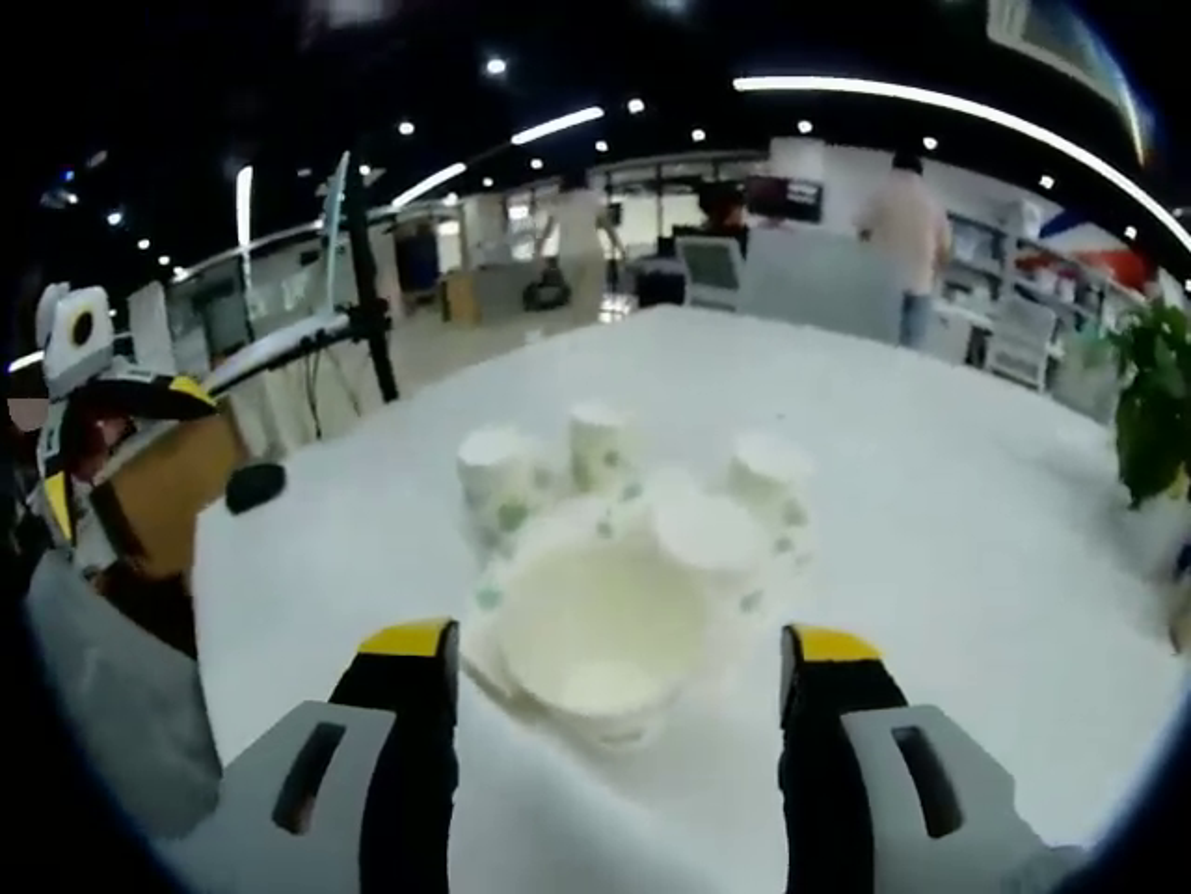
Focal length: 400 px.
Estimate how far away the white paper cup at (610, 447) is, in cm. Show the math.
Real span ≈ 4.4 cm
Opposite edges: (570, 447), (637, 447)
Span in pixels = 637 − 570 = 67 px
Distance = focal length × real span / span in pixels = 400 × 4.4 / 67 = 26.3 cm
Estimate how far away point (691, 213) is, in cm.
437.4
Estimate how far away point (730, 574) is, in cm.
14.5
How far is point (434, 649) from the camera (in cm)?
8.8
